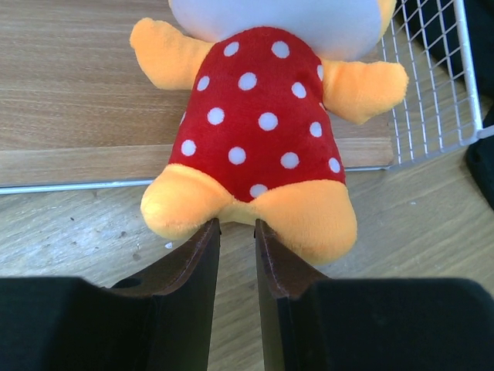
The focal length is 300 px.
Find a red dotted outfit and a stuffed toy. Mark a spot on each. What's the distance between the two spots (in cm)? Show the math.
Red dotted outfit: pixel (256, 131), depth: about 12.6 cm
Stuffed toy: pixel (265, 66), depth: about 12.5 cm
Gap across the image: about 2.7 cm
Depth gap = 12.6 - 12.5 = 0.1 cm
Total distance = sqrt(gap across the image^2 + depth gap^2) = sqrt(2.7^2 + 0.1^2) = 2.7 cm
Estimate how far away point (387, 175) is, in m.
0.222
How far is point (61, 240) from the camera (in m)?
0.183
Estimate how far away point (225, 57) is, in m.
0.128
